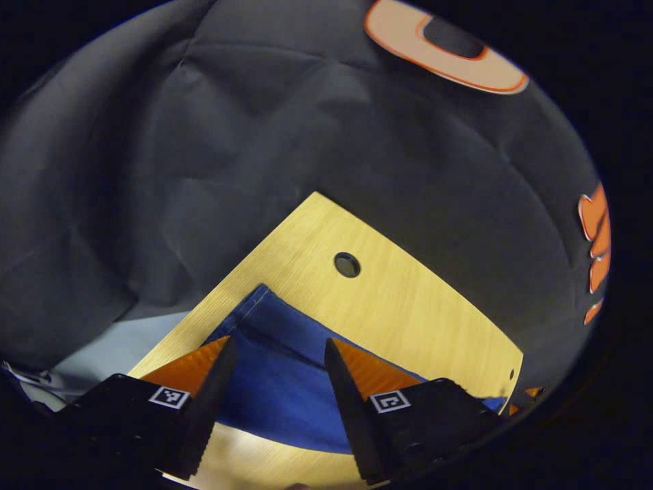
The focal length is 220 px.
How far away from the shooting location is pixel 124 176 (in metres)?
0.338

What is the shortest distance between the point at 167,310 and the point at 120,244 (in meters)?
0.512

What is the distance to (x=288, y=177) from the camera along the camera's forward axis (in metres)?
0.532

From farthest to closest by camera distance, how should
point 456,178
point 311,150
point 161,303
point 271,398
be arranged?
point 161,303 > point 311,150 > point 456,178 > point 271,398

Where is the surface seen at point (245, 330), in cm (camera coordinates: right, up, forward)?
(-11.1, -14.1, 27.5)

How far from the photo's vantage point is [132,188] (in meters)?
0.387

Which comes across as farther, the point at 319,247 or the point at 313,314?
the point at 319,247

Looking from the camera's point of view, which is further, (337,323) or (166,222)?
(166,222)

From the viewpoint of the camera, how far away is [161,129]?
0.335 meters

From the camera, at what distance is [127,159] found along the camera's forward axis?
31.1 cm

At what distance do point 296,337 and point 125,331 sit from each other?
98.5cm

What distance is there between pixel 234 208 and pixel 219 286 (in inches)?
14.20

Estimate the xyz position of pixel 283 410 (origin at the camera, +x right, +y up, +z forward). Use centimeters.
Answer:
(-4.3, -26.1, 21.6)

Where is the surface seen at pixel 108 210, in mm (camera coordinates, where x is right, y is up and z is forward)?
(-553, 110, 343)

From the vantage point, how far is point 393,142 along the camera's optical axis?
371 millimetres

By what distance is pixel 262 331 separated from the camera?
0.284m

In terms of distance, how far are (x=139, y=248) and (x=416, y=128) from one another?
2.811 ft

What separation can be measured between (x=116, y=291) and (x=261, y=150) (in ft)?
2.510

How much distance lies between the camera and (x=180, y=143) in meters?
0.405

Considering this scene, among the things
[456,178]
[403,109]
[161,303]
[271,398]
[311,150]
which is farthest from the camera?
[161,303]

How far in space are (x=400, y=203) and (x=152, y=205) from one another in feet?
2.250

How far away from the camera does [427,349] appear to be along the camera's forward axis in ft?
1.320

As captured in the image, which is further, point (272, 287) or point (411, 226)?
point (411, 226)
